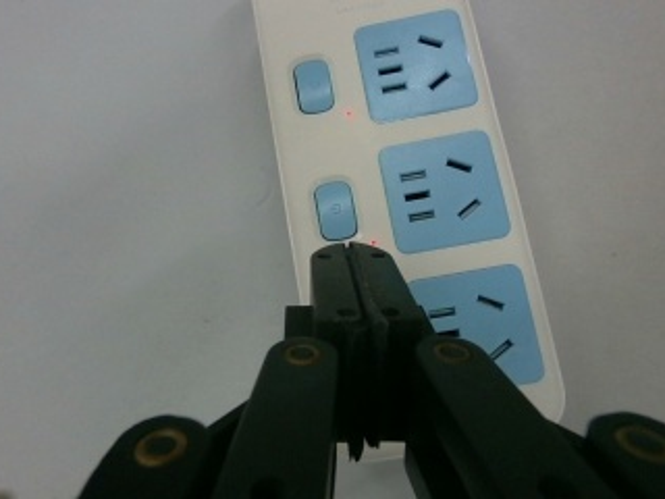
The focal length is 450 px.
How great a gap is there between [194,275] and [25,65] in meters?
0.119

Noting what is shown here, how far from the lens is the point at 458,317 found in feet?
0.438

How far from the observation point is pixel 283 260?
0.549 ft

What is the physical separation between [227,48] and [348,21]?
0.192ft

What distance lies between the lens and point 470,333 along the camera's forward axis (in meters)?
0.133

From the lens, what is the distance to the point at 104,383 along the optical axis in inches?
6.41

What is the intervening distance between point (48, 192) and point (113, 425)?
0.095 m

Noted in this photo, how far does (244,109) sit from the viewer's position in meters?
0.177

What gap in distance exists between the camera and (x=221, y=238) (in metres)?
0.169

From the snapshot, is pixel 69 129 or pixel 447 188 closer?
pixel 447 188

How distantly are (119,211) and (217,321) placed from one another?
59mm

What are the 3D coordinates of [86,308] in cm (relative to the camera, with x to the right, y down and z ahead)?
(-9.5, 2.3, 16.7)

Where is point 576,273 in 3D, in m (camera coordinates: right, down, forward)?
(0.086, 0.008, 0.163)

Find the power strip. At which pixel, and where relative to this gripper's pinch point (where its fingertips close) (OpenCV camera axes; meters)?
(412,188), offset (0.019, -0.025, 0.027)

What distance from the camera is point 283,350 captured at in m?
0.073

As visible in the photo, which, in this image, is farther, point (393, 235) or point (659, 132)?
point (659, 132)

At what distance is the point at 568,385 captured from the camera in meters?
0.158
